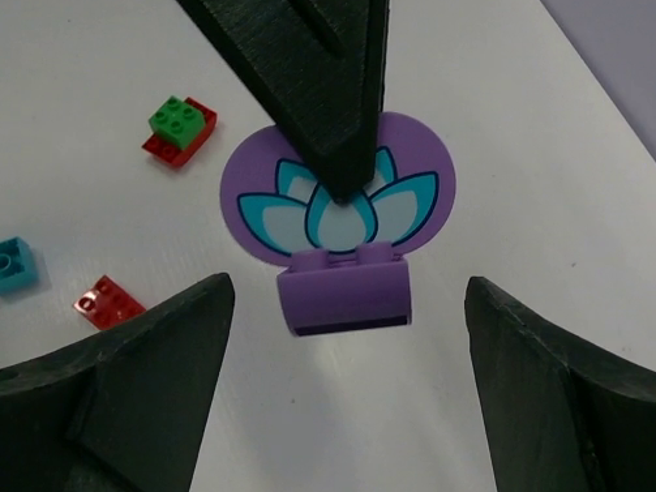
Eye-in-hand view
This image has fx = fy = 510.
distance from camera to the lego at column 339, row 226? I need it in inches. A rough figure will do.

approx. 5 in

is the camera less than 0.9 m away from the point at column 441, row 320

yes

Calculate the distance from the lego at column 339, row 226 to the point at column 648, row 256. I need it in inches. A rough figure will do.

approx. 17 in

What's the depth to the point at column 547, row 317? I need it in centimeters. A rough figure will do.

approx. 42 cm

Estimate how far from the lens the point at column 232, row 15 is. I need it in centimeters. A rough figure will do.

approx. 12 cm

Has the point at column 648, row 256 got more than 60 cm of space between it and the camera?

no

